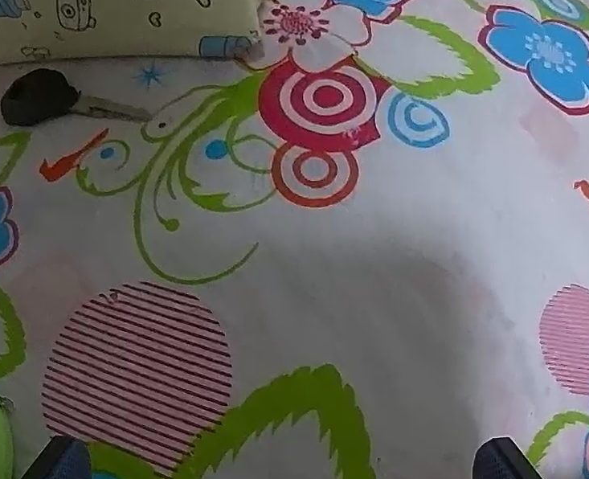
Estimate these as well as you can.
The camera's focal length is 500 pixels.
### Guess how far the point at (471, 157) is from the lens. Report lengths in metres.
0.176 metres

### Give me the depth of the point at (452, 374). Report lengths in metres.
0.134 metres

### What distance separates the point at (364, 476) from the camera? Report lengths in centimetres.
12.0 centimetres

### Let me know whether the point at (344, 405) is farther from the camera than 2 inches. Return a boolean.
True

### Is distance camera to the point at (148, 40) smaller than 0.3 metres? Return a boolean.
True

